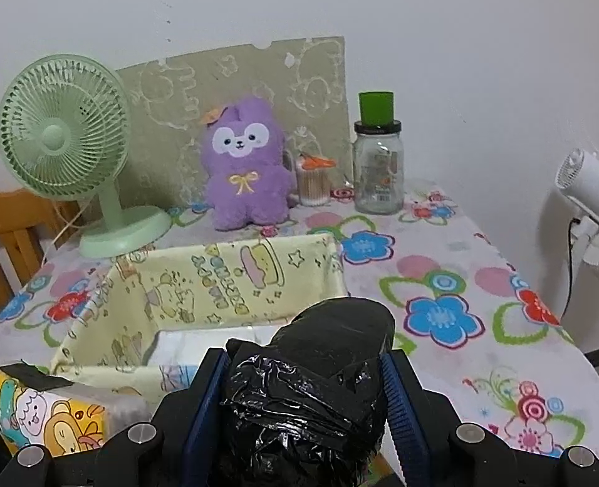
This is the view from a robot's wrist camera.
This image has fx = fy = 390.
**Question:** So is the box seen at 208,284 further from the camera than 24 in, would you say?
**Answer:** Nope.

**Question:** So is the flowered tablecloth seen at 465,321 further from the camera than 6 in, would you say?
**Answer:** Yep.

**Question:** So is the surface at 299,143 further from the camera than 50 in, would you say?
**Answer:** Nope.

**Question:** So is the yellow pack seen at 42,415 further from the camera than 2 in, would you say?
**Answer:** Yep.

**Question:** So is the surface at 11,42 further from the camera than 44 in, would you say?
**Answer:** Nope.

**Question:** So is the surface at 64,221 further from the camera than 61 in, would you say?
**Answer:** Nope.

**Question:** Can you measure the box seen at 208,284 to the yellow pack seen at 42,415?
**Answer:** Approx. 9.8 in.

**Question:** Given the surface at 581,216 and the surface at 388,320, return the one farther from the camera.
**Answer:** The surface at 581,216.

